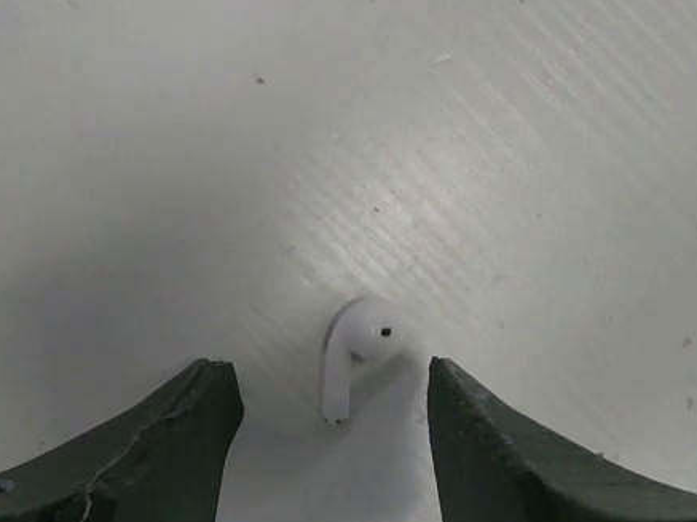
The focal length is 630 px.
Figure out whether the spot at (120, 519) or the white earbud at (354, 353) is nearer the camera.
the spot at (120, 519)
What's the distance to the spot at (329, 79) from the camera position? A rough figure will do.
15 centimeters
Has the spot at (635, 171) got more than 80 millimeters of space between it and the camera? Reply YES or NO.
YES
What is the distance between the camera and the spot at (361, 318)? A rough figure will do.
15 centimeters
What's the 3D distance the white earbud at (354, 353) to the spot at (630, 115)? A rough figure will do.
9 centimeters
